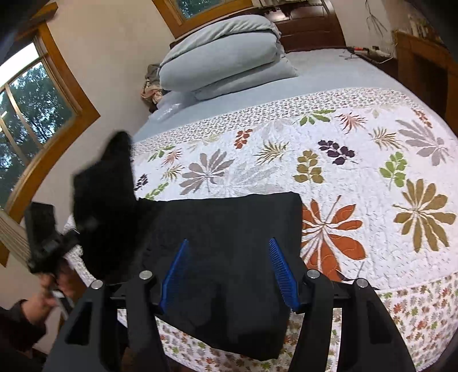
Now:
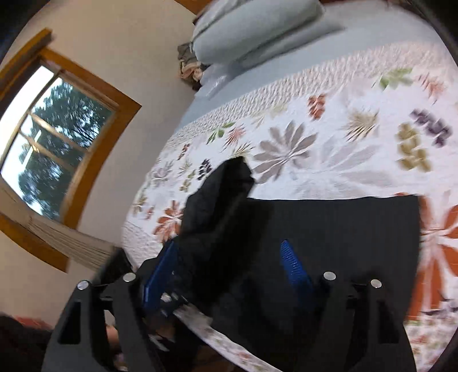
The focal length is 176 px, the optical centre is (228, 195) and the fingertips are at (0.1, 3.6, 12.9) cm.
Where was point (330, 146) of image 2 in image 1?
[242, 168]
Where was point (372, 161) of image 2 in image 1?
[271, 177]
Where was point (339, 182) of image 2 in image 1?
[241, 193]
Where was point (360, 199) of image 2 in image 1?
[247, 196]
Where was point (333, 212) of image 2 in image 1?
[223, 207]
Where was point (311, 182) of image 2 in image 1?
[219, 194]
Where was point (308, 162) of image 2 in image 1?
[222, 179]
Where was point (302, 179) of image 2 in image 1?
[214, 191]
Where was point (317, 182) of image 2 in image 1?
[224, 194]
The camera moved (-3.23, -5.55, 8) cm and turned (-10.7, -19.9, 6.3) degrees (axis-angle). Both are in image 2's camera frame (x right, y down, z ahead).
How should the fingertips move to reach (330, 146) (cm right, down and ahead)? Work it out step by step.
In image 1: (242, 168)
Lens distortion: too large to triangulate
Depth ≈ 27.3 cm
Right of the camera ≈ 18.5 cm
Down from the camera ≈ -8.9 cm
Offset = (right, down, depth) - fingertips = (18.5, -8.9, 27.3) - (0.1, 3.6, 12.9) = (18.4, -12.5, 14.4) cm
Between the fingers? no
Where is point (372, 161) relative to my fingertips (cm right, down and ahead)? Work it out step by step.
In image 1: (271, 177)
Lens distortion: too large to triangulate
Depth ≈ 19.6 cm
Right of the camera ≈ 21.6 cm
Down from the camera ≈ -5.1 cm
Offset = (right, down, depth) - fingertips = (21.6, -5.1, 19.6) - (0.1, 3.6, 12.9) = (21.5, -8.7, 6.7) cm
Between the fingers? no
